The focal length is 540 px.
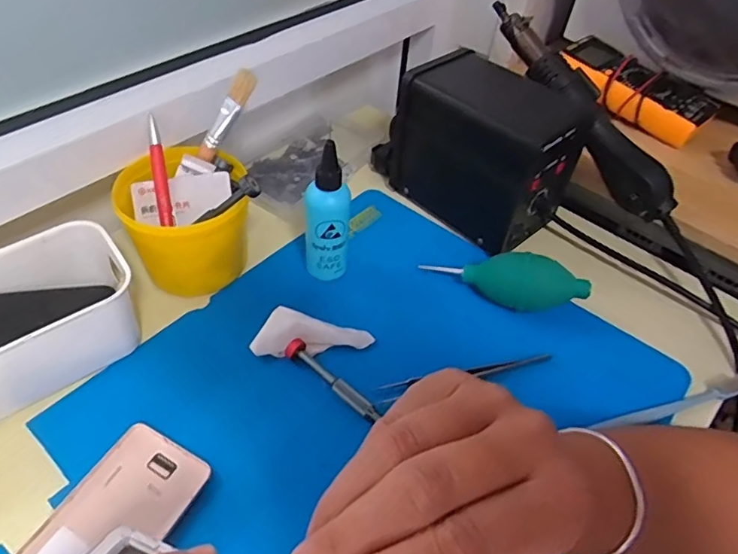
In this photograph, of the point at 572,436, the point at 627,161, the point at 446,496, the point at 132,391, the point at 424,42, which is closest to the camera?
the point at 446,496

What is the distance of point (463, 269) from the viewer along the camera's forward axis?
49.8 centimetres

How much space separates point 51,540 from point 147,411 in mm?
96

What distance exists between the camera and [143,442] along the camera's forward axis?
1.249 feet

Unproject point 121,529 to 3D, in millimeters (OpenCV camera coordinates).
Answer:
(-119, 121, 261)

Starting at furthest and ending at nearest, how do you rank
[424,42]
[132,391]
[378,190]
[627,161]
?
1. [424,42]
2. [378,190]
3. [627,161]
4. [132,391]

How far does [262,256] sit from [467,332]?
0.686 ft

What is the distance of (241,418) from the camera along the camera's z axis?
0.40 meters

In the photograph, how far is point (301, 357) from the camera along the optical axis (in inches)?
17.00

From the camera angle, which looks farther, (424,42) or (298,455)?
(424,42)

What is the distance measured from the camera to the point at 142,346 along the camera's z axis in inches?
17.34

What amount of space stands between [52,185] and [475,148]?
1.286 feet

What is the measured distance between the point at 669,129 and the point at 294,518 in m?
0.55

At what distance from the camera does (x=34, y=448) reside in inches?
14.76

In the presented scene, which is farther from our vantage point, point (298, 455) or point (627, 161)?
point (627, 161)

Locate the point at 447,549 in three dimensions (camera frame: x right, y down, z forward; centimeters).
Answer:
(2.3, 8.0, 16.5)

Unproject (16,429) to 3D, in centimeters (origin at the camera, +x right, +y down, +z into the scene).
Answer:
(-25.5, 11.0, 38.6)

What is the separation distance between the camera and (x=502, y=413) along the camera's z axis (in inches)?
7.99

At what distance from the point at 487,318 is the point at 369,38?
15.28 inches

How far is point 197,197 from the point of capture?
18.48 inches

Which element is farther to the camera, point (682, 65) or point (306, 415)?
point (682, 65)

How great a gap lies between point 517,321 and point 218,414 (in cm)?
26.0

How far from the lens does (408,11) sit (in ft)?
2.15
